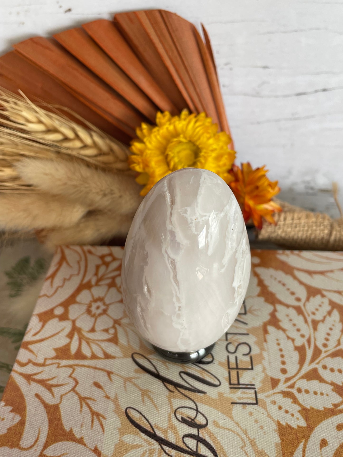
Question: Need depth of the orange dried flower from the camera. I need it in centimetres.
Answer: 21.7 cm.

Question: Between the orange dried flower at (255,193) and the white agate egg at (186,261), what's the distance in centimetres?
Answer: 9.1 cm.

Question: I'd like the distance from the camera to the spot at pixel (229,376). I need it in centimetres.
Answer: 17.5 cm.

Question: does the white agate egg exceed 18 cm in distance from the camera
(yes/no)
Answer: No.

